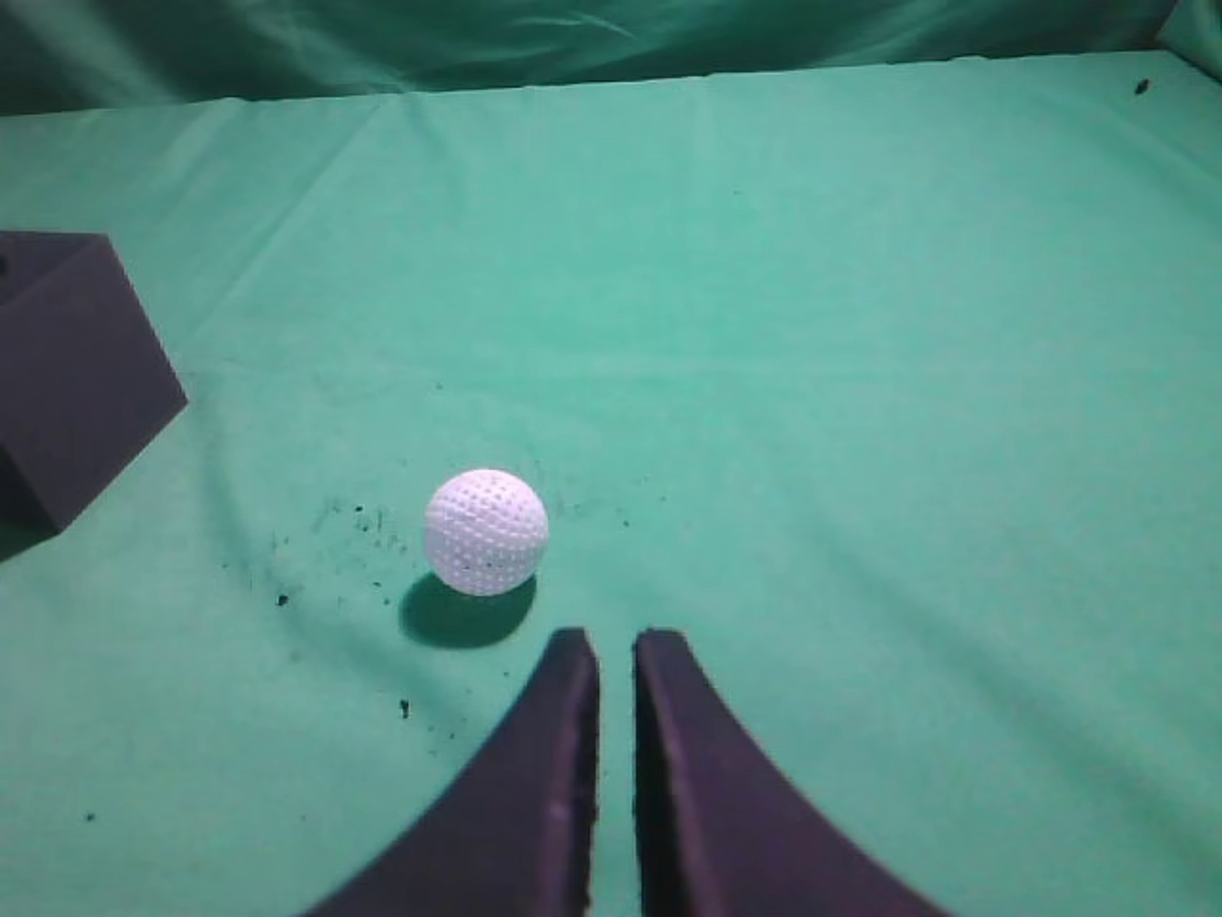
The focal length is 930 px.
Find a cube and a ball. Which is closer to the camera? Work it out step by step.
Cube: at (65, 373), depth: about 34.0 cm
Ball: at (485, 532), depth: about 27.4 cm
Depths: 27.4 < 34.0
Closer: ball
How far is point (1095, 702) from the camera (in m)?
0.24
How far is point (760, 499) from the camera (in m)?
0.32
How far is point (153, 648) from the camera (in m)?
0.29
